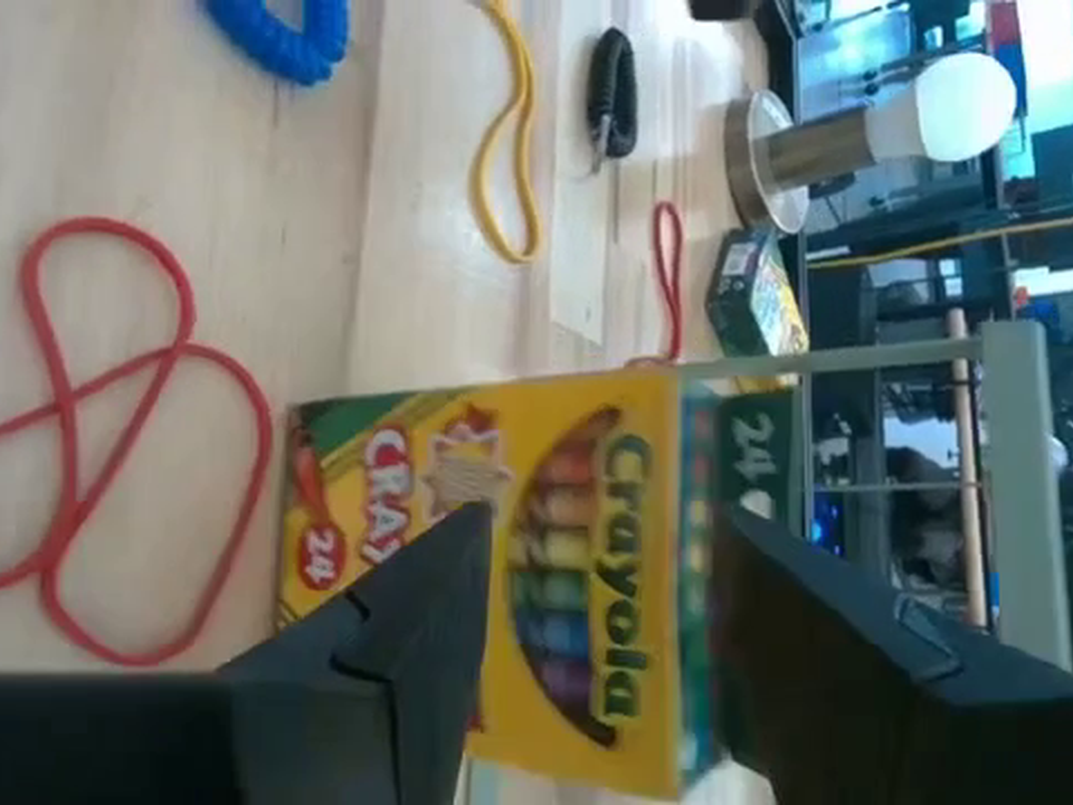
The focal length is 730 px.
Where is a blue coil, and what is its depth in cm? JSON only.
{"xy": [300, 54], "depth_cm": 17.7}
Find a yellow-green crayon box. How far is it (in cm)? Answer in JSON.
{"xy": [580, 448], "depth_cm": 13.3}
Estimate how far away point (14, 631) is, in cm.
12.4
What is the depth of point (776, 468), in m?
0.138
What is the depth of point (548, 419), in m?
0.138
